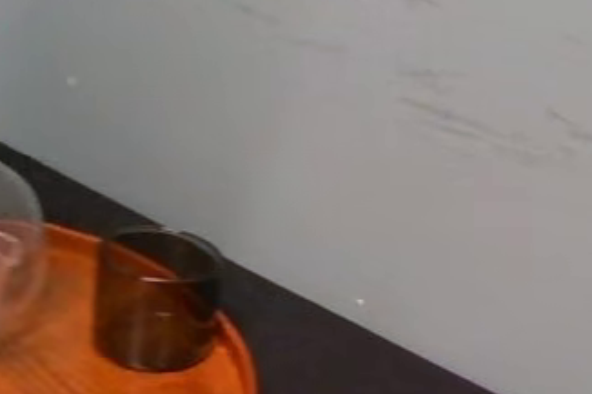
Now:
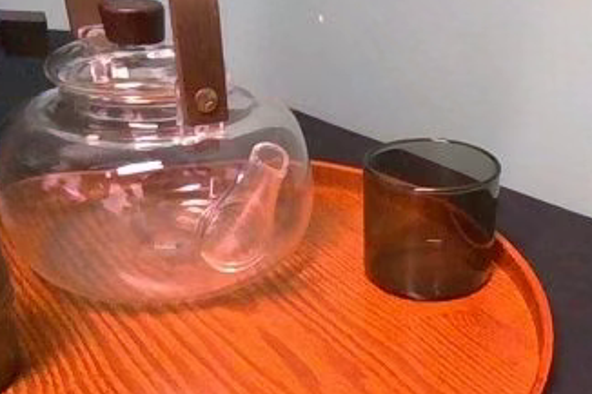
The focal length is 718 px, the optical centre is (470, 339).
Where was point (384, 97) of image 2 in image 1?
[132, 164]
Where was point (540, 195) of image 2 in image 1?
[271, 274]
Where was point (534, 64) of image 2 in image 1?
[273, 164]
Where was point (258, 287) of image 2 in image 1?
out of view
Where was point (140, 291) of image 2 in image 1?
out of view
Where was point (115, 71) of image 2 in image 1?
out of view
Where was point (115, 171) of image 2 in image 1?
out of view
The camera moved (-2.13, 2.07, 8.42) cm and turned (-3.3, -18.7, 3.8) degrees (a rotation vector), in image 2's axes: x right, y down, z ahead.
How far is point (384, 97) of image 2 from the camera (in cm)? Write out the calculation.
Match in image 1: (132, 164)
Lens distortion: small
Without the rotation = (132, 164) rotated by (3.3, 18.7, -3.8) degrees = (374, 151)
Parallax in y = 151 - 97 = 54 px
Pixels from centre = 151 - 339 = -188 px
Depth = (focal length · move down - pixels from centre · move ahead) / parallax = (718 · 2.07 - (-188) · 8.42) / 54 = (1486.26 - (-1582.96)) / 54 = 3069.22 / 54 = 56.8 cm
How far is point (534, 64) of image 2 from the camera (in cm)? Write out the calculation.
Match in image 1: (273, 164)
Lens distortion: small
Without the rotation = (273, 164) rotated by (3.3, 18.7, -3.8) degrees = (499, 132)
Parallax in y = 132 - 64 = 68 px
Pixels from centre = 132 - 339 = -207 px
Depth = (focal length · move down - pixels from centre · move ahead) / parallax = (718 · 2.07 - (-207) · 8.42) / 68 = (1486.26 - (-1742.94)) / 68 = 3229.2 / 68 = 47.5 cm
